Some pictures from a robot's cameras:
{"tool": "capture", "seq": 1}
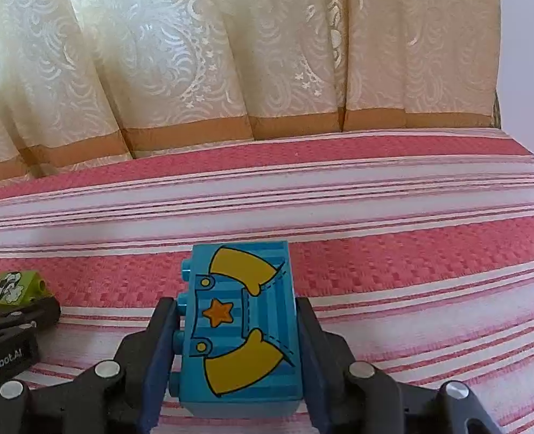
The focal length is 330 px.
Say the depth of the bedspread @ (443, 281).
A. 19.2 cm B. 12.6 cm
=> A
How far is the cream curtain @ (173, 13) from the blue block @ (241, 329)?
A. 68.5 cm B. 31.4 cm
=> B
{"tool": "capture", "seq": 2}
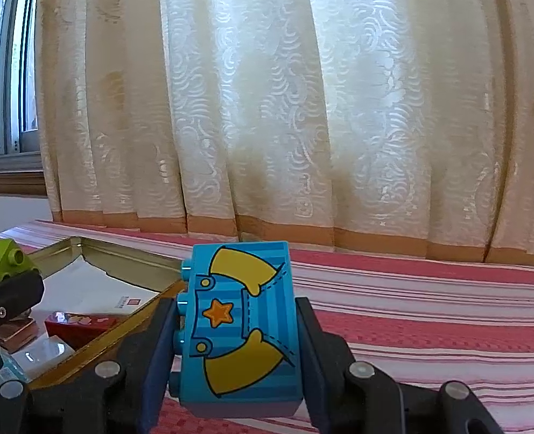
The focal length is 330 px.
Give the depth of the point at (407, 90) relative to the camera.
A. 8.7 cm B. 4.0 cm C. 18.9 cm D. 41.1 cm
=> D
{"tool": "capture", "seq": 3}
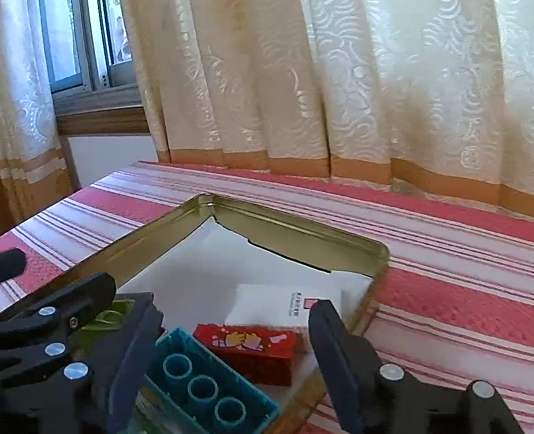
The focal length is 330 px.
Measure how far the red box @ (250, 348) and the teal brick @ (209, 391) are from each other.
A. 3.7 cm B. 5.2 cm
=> B
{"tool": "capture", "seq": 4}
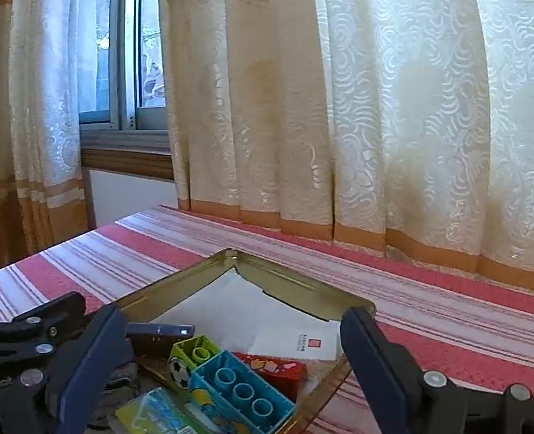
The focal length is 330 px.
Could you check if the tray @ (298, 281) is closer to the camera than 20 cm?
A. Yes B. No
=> B
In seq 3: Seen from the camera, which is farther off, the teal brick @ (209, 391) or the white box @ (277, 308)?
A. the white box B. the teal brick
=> A
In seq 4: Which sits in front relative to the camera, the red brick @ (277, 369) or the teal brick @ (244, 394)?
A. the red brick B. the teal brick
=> B
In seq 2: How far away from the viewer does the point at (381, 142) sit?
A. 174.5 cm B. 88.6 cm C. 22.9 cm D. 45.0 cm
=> D
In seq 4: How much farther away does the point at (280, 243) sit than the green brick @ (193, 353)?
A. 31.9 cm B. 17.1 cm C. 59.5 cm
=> A
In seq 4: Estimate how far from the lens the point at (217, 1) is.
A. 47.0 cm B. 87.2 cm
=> A
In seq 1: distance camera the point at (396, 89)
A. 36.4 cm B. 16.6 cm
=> A
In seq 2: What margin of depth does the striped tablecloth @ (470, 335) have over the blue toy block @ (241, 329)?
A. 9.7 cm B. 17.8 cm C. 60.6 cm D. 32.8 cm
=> B
